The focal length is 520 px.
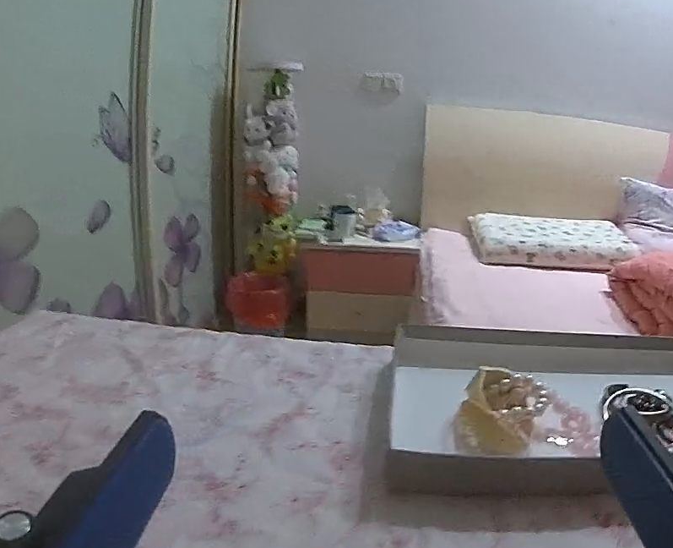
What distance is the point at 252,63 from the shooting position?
7.249ft

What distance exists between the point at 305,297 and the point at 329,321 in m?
0.181

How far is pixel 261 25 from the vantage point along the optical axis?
7.088 feet

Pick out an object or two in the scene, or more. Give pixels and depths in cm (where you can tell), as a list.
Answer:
- dark bangles (645, 402)
- grey tray (561, 474): 28.7 cm

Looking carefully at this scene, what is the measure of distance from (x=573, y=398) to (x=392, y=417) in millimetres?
165

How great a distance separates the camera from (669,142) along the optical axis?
1.998 m

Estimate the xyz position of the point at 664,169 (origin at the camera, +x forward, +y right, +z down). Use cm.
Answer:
(202.3, 150.3, -48.9)

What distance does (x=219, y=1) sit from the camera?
76.87 inches

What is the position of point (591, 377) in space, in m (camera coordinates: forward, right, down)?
(0.448, 0.243, 0.100)

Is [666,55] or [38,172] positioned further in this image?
[666,55]

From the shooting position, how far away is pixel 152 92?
150.4 cm

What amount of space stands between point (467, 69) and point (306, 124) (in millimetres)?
753

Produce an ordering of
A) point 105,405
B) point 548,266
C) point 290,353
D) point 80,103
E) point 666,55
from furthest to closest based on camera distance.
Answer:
1. point 666,55
2. point 548,266
3. point 80,103
4. point 290,353
5. point 105,405

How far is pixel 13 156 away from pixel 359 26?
1639 millimetres

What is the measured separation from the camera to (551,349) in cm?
47.0

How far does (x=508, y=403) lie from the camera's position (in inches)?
14.27

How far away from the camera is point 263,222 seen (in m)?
2.240

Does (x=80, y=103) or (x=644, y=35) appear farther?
(x=644, y=35)
